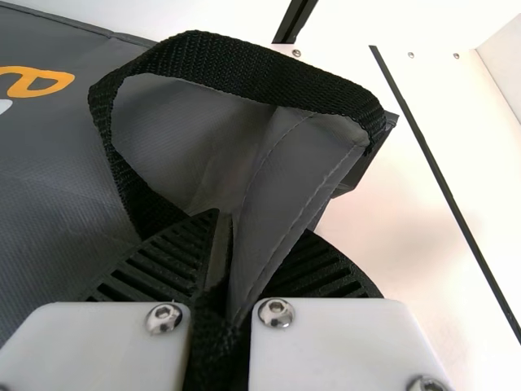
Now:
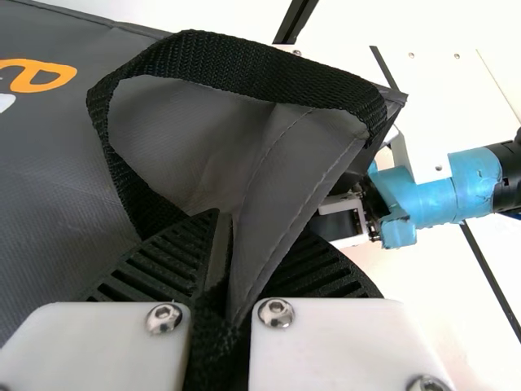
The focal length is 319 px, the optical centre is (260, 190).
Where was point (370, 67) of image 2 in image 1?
[370, 66]
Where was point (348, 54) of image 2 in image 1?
[347, 54]
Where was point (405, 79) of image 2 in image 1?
[406, 81]
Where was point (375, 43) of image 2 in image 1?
[375, 43]
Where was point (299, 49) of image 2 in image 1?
[299, 49]
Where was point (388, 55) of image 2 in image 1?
[387, 56]
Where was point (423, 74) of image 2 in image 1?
[423, 74]
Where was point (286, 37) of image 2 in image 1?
[285, 37]
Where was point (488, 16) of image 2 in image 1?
[488, 17]
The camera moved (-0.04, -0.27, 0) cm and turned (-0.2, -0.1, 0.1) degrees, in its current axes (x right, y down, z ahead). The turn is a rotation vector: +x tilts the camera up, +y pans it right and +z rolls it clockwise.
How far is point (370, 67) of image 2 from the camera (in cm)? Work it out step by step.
In image 1: (370, 66)
Lens distortion: small
Without the rotation = (370, 66) rotated by (0.2, 0.1, -0.1) degrees = (371, 64)
Shift in y = 64 - 67 = -3 px, too small to triangulate
Depth by eye ≈ 53.9 cm
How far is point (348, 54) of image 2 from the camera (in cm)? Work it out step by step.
In image 1: (347, 54)
Lens distortion: small
Without the rotation = (347, 54) rotated by (0.2, 0.1, -0.1) degrees = (347, 52)
Shift in y = 52 - 54 = -2 px, too small to triangulate
Depth by eye ≈ 52.9 cm
